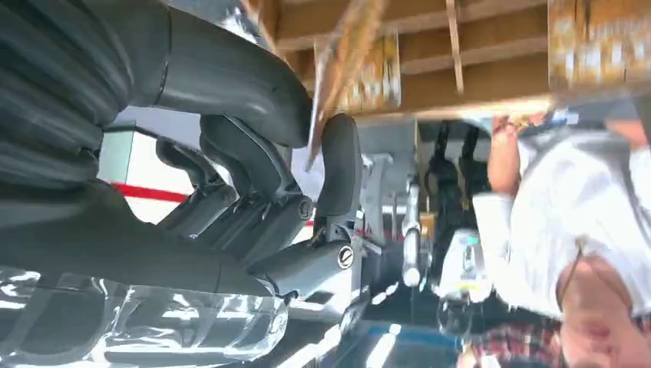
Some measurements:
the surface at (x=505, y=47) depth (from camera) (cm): 17
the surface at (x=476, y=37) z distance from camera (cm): 18
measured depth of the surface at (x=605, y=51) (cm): 15
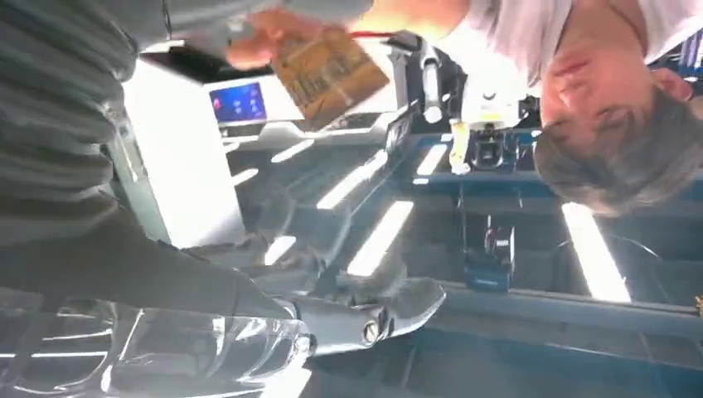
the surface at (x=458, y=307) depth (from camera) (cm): 211
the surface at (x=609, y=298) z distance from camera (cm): 185
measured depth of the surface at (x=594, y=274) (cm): 206
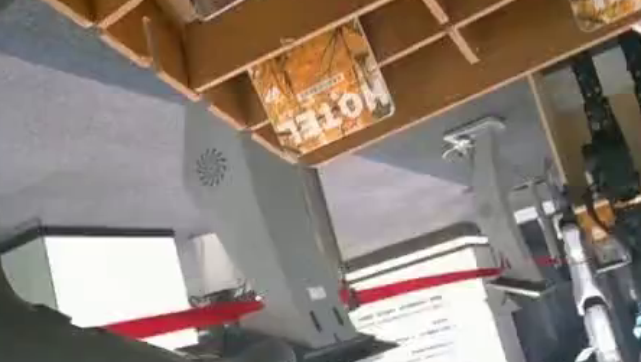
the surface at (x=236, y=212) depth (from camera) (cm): 145
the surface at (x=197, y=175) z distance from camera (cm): 154
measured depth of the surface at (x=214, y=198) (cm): 150
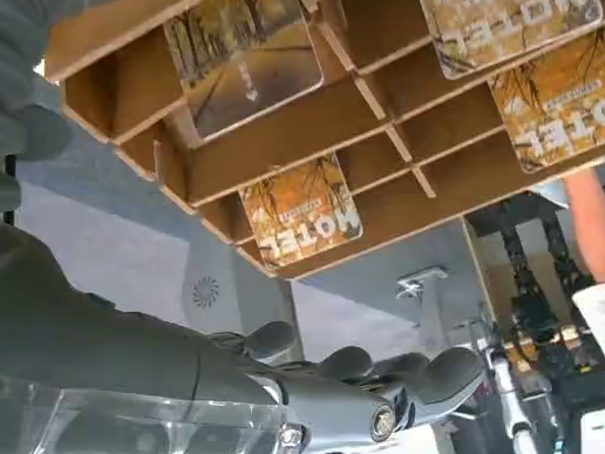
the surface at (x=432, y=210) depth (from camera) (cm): 24
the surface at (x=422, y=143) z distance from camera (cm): 22
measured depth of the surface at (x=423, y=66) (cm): 21
